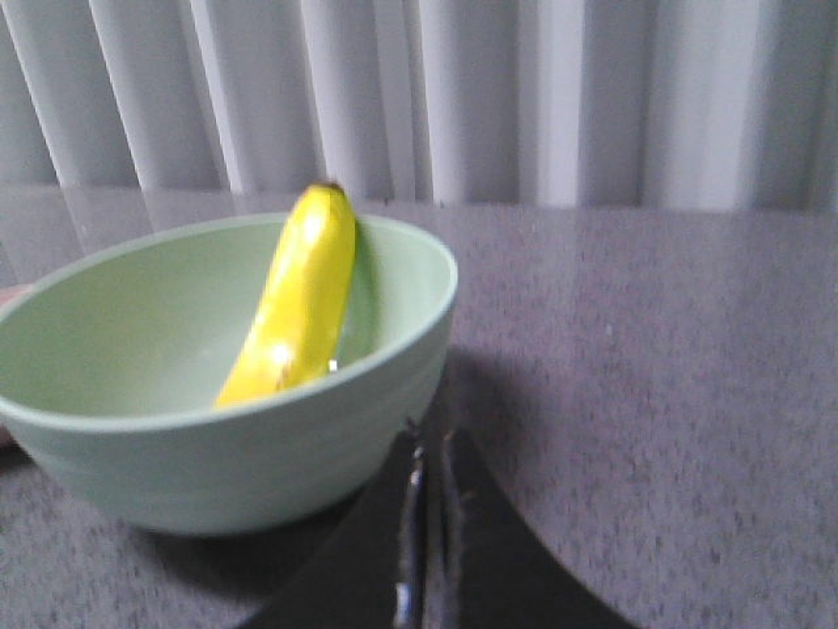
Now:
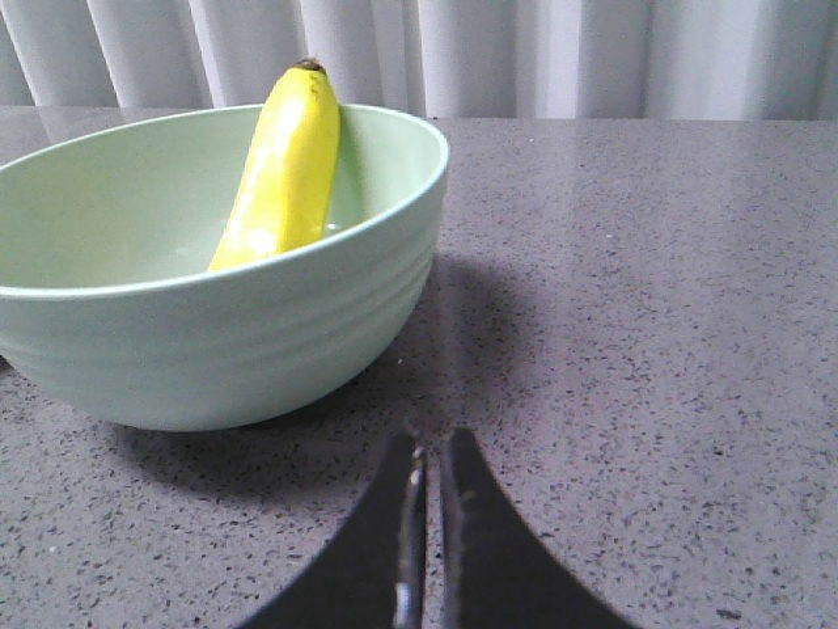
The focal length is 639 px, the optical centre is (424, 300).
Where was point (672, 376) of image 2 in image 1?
[671, 478]
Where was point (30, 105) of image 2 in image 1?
[54, 183]
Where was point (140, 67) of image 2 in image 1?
[163, 153]
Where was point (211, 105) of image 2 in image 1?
[229, 190]
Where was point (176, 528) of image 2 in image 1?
[198, 627]
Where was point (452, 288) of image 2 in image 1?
[460, 383]
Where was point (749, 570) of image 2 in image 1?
out of view
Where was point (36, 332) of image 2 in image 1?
[81, 451]
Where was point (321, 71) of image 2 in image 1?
[339, 190]
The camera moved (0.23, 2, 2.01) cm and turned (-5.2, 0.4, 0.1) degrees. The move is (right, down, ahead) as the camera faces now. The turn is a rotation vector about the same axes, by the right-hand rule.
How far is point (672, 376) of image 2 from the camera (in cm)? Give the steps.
Same point in image 1: (671, 478)
Lens distortion: small
With the camera's turn undone = (671, 478) rotated by (5.2, -0.4, -0.1) degrees = (661, 416)
Parallax in y = 416 − 376 = 40 px
Pixels from centre = 416 − 300 = 116 px
Depth = (focal length × move down − pixels from centre × move ahead) ÷ parallax = (639 × 2 − 116 × 2.01) ÷ 40 = (1278 − 233.16) ÷ 40 = 1044.84 ÷ 40 = 26.1 cm
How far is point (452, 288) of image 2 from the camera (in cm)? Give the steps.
Same point in image 1: (460, 383)
Lens distortion: small
With the camera's turn undone = (460, 383) rotated by (5.2, -0.4, -0.1) degrees = (455, 324)
Parallax in y = 324 − 288 = 36 px
Pixels from centre = 324 − 300 = 24 px
Depth = (focal length × move down − pixels from centre × move ahead) ÷ parallax = (639 × 2 − 24 × 2.01) ÷ 36 = (1278 − 48.24) ÷ 36 = 1229.76 ÷ 36 = 34.2 cm
